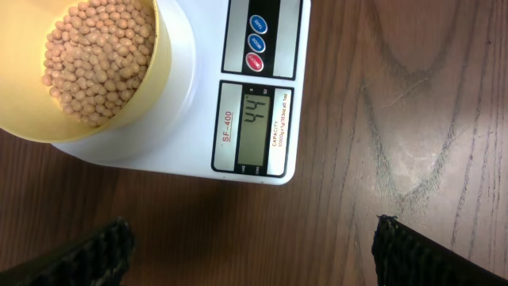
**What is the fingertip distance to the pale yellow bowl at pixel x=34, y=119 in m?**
0.156 m, roughly.

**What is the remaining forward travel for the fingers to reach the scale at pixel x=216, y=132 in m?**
Still 0.108 m.

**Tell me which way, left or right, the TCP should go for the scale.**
Left.

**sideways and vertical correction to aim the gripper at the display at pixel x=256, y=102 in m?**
Slide 0.001 m right and 0.013 m up.

